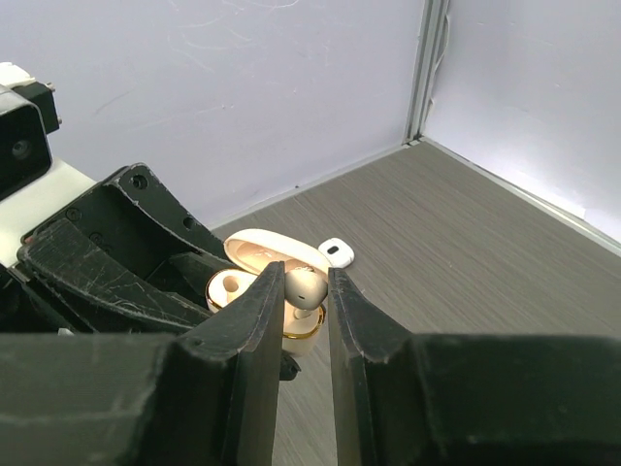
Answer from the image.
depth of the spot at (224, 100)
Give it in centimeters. 60.0cm.
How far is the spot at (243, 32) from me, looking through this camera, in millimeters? 554mm.
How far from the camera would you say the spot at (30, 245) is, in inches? 5.9in.
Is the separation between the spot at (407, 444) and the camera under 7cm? Yes.
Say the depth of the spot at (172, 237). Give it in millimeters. 189mm.
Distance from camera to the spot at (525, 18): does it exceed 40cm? Yes.
